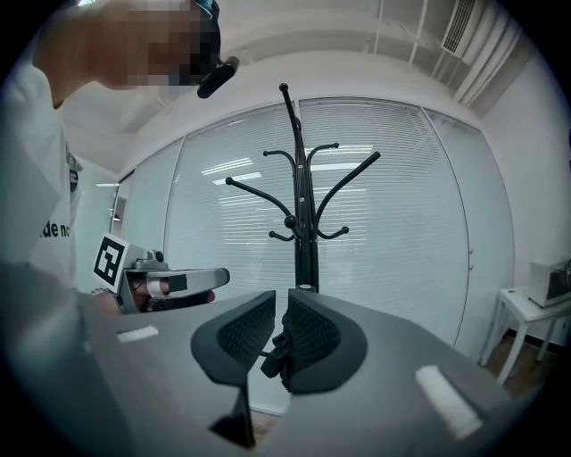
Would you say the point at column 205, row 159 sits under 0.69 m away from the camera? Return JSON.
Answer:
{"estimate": false}
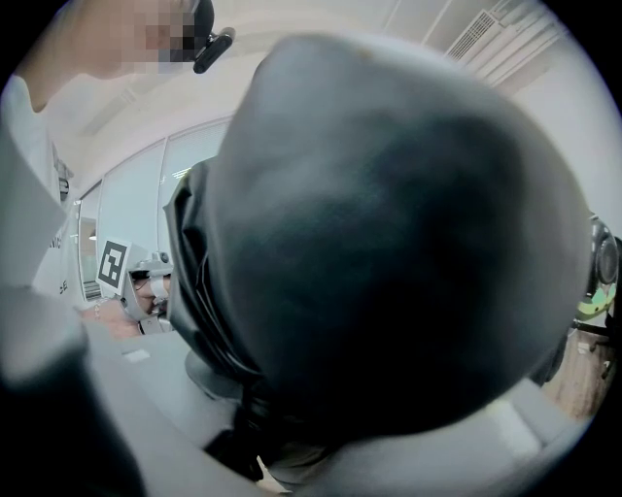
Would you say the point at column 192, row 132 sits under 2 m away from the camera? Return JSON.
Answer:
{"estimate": true}
